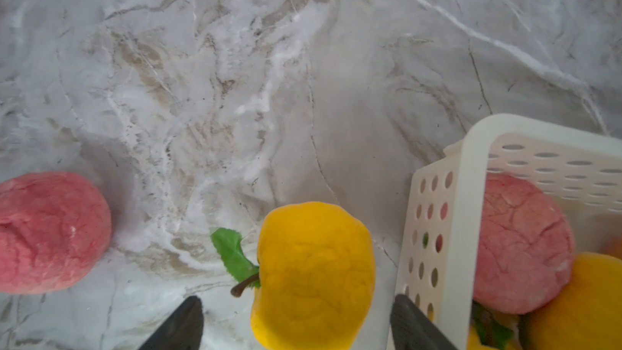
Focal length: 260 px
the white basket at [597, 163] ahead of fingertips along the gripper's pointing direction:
3.8 centimetres
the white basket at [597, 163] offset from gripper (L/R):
right by 12.9 centimetres
